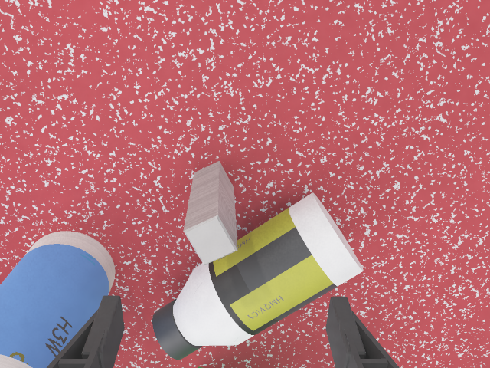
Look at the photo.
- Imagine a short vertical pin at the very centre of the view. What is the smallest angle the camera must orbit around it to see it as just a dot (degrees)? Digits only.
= 21
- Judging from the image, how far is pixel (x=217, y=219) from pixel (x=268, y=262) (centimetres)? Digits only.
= 5.2
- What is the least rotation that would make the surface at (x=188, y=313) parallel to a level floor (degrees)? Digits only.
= 49
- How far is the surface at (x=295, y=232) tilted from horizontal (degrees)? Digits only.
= 56
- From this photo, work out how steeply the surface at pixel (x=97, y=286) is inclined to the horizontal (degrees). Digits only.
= 90
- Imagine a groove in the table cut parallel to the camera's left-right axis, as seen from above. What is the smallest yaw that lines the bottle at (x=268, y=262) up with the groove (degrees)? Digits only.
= 35
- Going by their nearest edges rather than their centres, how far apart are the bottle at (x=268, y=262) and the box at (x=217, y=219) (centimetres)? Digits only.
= 2.0
